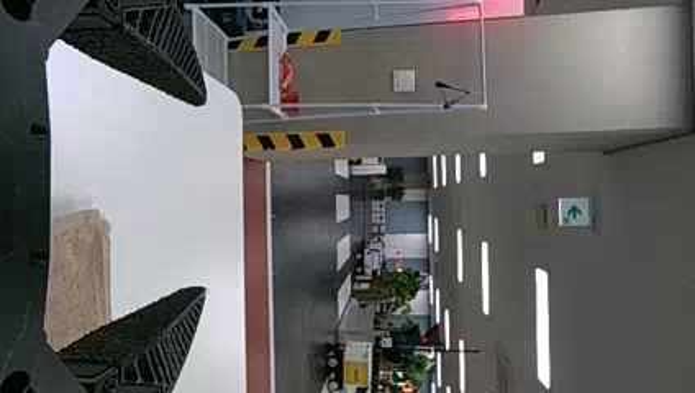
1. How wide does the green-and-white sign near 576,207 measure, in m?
0.241 m.
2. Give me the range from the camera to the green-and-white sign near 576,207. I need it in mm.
2843 mm.
